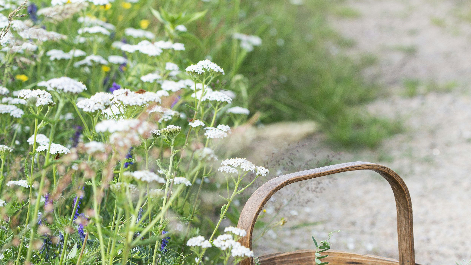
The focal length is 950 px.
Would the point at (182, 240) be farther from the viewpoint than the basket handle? yep
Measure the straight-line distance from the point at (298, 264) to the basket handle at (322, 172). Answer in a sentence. Measured in 3D, the distance from the point at (298, 264) to the basket handle at (322, 172) is 21.0 cm.
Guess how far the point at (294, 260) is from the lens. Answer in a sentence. The point at (294, 260) lies at roughly 109.2 cm from the camera.
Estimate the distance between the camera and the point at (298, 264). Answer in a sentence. The range from the camera to the point at (298, 264) is 109.3 cm.
